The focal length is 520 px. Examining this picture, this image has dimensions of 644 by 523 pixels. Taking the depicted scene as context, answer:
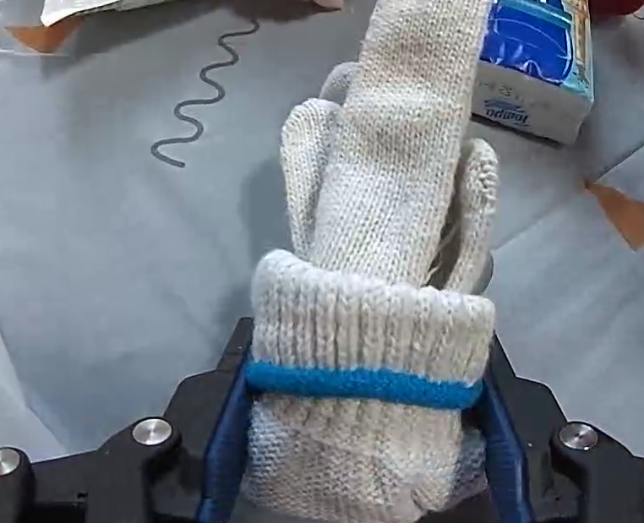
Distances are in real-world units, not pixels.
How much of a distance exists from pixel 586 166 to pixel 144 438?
0.155 m

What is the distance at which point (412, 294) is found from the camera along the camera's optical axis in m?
0.088

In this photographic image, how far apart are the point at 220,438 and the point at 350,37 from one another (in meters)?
0.150

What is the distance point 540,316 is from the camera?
0.135 metres

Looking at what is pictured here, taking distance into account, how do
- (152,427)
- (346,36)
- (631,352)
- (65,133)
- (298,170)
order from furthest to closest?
(346,36) > (65,133) > (631,352) > (298,170) > (152,427)

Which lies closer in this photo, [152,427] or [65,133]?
[152,427]

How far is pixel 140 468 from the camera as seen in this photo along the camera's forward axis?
7.1 centimetres

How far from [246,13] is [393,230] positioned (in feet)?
0.434

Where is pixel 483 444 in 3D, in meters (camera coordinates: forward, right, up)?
(0.092, 0.030, -0.036)

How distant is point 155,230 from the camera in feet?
0.466

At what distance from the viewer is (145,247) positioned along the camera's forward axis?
13.9cm

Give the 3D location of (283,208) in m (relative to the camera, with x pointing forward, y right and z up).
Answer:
(0.147, -0.011, 0.015)

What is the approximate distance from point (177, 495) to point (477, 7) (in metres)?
0.110

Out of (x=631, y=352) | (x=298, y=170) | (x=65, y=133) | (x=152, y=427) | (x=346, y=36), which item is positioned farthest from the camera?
(x=346, y=36)

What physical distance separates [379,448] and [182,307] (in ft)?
0.221

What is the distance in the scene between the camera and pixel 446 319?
0.287 feet

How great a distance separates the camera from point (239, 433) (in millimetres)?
89

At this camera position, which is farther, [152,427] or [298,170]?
[298,170]

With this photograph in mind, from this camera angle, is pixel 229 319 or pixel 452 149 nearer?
pixel 452 149

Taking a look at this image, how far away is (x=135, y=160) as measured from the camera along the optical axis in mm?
151

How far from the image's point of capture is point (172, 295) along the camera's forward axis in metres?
0.134

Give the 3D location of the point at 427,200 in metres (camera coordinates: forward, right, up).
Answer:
(0.095, 0.020, 0.011)

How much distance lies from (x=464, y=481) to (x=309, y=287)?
1.89 inches
